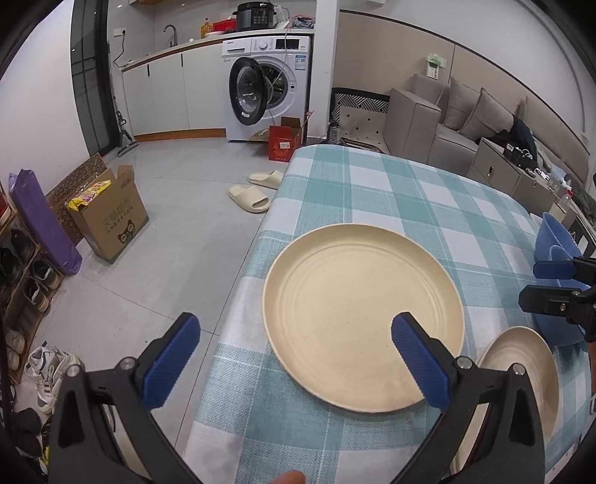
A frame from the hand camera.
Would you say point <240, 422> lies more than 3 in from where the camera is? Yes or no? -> Yes
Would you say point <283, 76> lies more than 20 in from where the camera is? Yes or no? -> Yes
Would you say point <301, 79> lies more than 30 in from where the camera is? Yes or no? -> Yes
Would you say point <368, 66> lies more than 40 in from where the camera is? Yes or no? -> Yes
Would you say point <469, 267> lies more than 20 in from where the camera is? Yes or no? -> No
